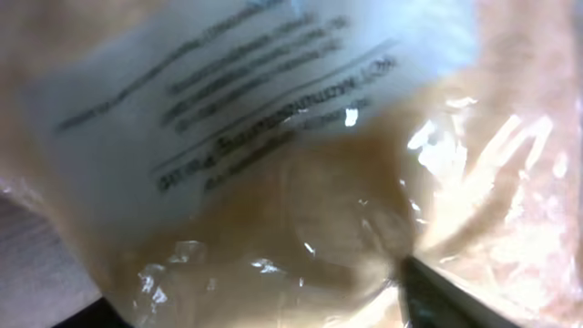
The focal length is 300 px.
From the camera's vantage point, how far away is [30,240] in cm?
8.7

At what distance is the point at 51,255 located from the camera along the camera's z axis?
9.0 centimetres

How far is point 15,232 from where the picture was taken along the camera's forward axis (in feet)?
0.282

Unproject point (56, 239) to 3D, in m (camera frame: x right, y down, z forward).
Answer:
(-0.069, 0.023, 0.088)

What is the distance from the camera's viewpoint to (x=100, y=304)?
0.063 m

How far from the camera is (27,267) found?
0.299 feet

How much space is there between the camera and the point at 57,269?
92mm

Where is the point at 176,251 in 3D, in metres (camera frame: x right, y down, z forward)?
(-0.030, 0.023, 0.078)

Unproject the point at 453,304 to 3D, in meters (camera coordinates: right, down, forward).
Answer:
(0.037, 0.032, 0.066)

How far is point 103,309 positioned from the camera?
61mm

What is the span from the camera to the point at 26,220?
85mm

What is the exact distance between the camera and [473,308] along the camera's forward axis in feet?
0.206
